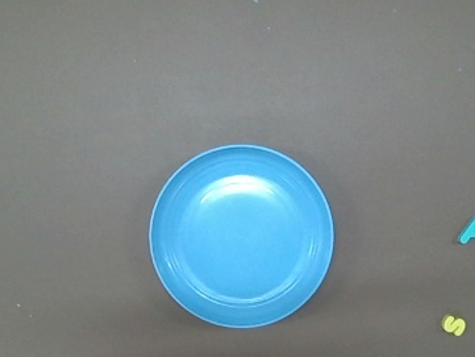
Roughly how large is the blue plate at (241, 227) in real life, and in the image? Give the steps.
Actual size ≈ 19.7 cm
Edge pixels: (150, 236), (333, 236)
Size in the image = 333 − 150 = 183 px
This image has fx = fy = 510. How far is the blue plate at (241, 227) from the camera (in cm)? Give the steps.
Distance from the camera = focal length × actual size / size in the image = 510 × 19.7 / 183 = 54.9 cm
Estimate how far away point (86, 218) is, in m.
0.572
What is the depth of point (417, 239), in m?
0.572
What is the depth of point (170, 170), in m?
0.566
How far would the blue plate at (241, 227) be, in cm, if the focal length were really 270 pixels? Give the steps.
Distance from the camera = focal length × actual size / size in the image = 270 × 19.7 / 183 = 29.1 cm
